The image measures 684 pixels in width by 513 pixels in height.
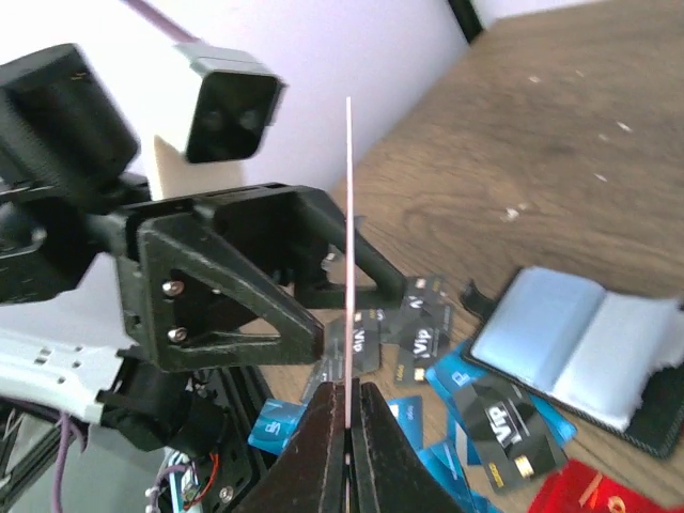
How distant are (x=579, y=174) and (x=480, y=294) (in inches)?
6.50

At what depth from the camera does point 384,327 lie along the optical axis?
450 millimetres

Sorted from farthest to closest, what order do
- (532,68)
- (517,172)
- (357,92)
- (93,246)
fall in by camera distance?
(357,92)
(532,68)
(517,172)
(93,246)

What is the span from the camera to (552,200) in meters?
0.42

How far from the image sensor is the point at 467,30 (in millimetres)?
803

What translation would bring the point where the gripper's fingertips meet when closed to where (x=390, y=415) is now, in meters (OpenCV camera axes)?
(0.008, -0.006, -0.020)

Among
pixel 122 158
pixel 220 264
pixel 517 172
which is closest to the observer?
pixel 220 264

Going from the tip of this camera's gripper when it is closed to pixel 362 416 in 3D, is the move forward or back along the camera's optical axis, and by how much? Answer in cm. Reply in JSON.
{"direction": "back", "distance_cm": 1.9}

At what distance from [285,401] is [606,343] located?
12.76 inches

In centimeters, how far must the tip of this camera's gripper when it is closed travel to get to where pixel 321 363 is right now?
39.1

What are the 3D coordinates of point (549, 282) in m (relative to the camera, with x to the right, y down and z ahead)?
(0.177, 0.022, 0.349)

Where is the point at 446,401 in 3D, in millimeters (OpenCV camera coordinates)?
(90, 123, 353)

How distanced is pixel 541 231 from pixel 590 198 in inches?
2.11

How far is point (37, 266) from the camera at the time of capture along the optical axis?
9.37 inches

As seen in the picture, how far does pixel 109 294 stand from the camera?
68.4cm

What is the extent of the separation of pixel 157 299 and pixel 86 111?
0.11 m

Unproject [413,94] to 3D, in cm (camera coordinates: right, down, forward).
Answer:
(14.3, -31.6, 81.0)

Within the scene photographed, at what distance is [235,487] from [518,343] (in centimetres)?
31.5

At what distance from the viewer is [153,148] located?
189 millimetres

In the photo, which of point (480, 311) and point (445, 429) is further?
point (480, 311)

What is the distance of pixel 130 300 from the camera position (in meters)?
0.18

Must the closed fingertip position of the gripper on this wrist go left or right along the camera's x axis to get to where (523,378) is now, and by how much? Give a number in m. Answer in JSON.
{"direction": "right", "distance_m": 0.139}

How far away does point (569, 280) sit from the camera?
0.34m

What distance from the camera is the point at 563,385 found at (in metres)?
0.30

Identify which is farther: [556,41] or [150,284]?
[556,41]

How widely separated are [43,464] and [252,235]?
834 mm

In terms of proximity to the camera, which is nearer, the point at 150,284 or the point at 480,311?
the point at 150,284
